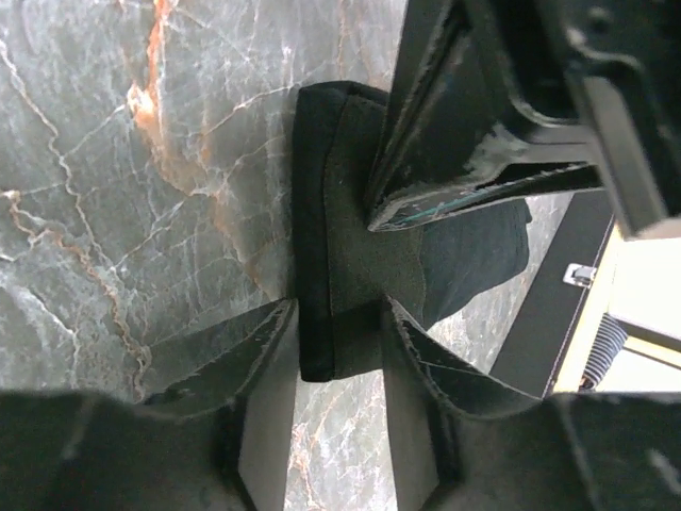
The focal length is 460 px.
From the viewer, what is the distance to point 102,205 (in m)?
0.097

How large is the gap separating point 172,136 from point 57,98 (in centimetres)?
2.5

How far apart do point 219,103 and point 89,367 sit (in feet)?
0.227

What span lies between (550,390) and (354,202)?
0.291 metres

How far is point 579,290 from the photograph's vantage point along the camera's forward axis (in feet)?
1.352

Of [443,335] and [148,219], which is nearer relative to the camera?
[148,219]

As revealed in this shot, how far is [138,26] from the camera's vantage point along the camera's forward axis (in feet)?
0.313

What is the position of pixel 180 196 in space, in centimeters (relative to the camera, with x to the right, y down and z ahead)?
(-3.9, -1.4, 11.2)

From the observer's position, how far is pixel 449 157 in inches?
3.17

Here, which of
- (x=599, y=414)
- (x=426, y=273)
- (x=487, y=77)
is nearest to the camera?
(x=599, y=414)

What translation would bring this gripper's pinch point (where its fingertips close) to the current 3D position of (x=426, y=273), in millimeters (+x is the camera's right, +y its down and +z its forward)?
(35, -10, 37)

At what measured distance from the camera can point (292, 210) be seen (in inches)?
5.62

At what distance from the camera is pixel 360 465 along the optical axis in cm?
22.4

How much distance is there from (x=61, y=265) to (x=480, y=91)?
8.6cm

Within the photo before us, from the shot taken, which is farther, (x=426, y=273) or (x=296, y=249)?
(x=426, y=273)

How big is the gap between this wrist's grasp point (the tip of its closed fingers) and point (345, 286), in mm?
8

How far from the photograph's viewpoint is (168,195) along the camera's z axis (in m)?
0.109

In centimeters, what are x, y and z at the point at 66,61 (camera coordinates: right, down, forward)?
(-5.2, -3.7, 8.6)

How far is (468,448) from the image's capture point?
0.048m

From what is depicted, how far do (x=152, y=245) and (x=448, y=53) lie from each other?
0.077m

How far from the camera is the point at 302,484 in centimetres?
18.4

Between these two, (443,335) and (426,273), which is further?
(443,335)

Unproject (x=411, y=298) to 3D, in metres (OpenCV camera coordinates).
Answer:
(0.028, 0.017, 0.180)

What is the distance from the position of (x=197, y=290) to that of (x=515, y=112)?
0.091 metres

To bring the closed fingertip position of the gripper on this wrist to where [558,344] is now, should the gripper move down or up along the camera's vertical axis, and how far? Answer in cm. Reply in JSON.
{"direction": "down", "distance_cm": 5.7}

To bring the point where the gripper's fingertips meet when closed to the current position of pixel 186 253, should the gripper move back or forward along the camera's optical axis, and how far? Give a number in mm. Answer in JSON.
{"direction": "back", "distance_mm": 33}

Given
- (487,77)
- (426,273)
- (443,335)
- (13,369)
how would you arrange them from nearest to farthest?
(487,77)
(13,369)
(426,273)
(443,335)
